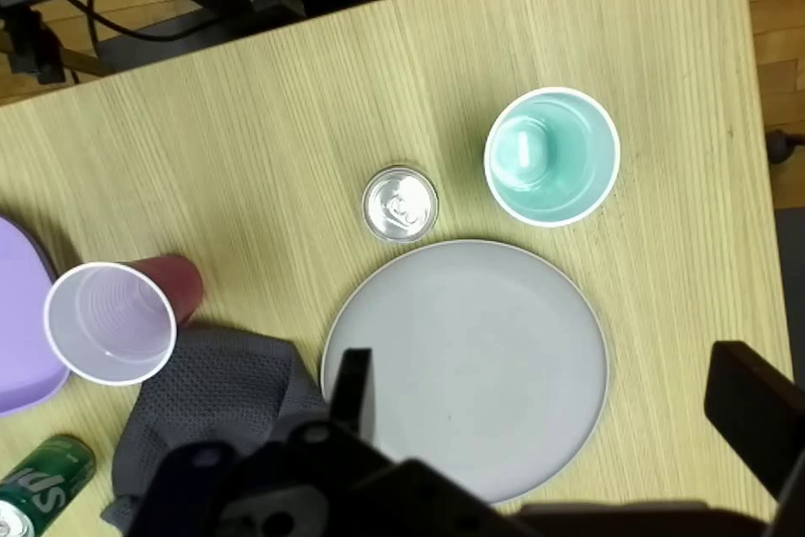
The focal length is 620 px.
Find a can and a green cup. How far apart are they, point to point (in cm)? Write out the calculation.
Can: at (16, 509), depth ~ 49.4 cm
Green cup: at (552, 139), depth ~ 53.3 cm
Difference across the image ~ 52.8 cm
Depth difference = 53.3 - 49.4 = 3.9 cm
Straight-line distance = sqrt(difference across the image**2 + depth difference**2) = sqrt(52.8**2 + 3.9**2) = 52.9 cm
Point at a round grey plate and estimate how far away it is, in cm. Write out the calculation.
Position in the image: (473, 320)
Edge pixels: (345, 303), (597, 417)
Size in the image = sqrt((597 - 345)**2 + (417 - 303)**2) = 277 px
Actual size ~ 26.3 cm
Depth = focal length * actual size / size in the image = 620 * 26.3 / 277 = 58.9 cm
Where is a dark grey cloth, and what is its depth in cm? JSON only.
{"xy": [232, 392], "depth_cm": 55.3}
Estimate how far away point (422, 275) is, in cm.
56.1
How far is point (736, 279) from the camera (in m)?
0.575
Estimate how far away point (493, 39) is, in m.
0.517
